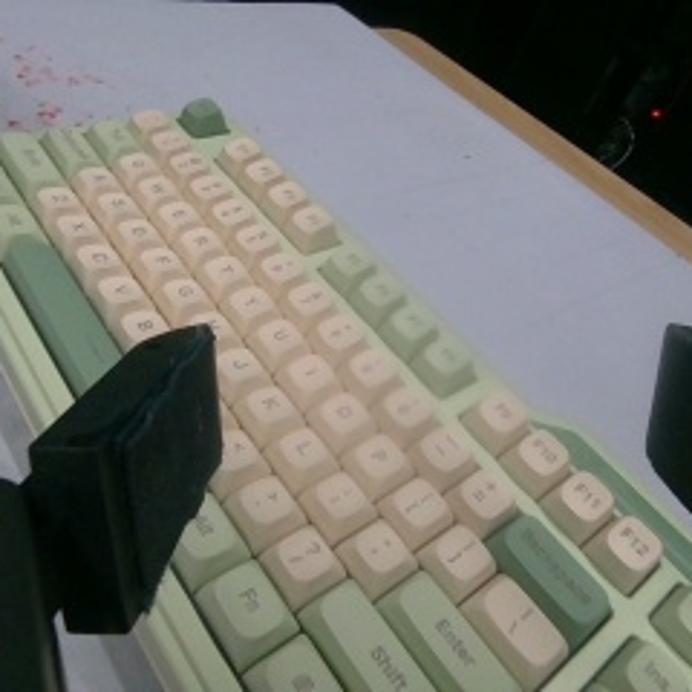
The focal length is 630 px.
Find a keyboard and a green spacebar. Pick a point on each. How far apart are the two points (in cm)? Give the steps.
Keyboard: at (431, 549), depth ≈ 17.8 cm
Green spacebar: at (73, 335), depth ≈ 19.8 cm
Gap in the image plane ≈ 12.7 cm
Depth gap = 19.8 − 17.8 = 2.0 cm
Straight-line distance = √(gap in the image plane² + depth gap²) = √(12.7² + 2.0²) = 12.9 cm
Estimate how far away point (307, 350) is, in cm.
21.9
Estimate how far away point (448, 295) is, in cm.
31.6
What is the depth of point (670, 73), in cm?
177.5
